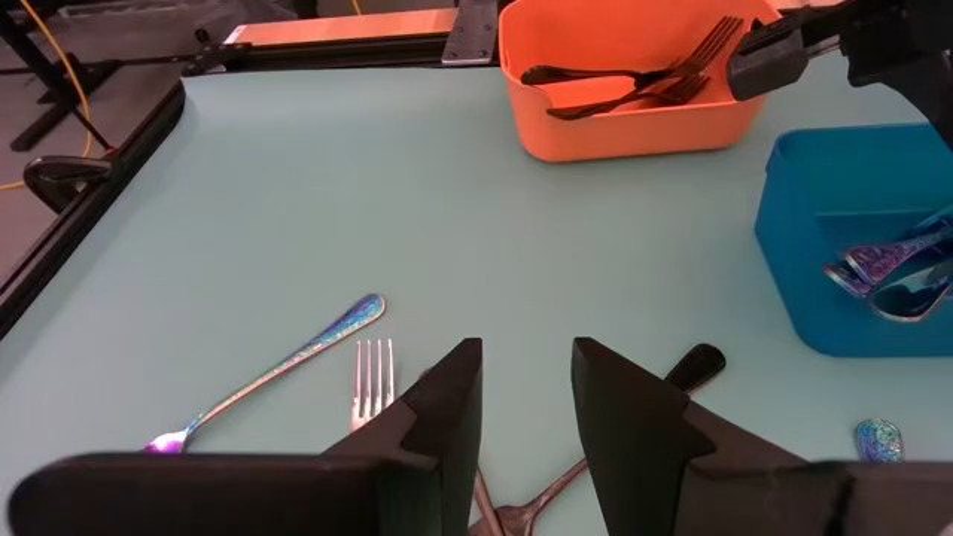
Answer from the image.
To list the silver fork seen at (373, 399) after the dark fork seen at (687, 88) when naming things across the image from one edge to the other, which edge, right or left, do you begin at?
right

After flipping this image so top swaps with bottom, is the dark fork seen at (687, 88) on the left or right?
right

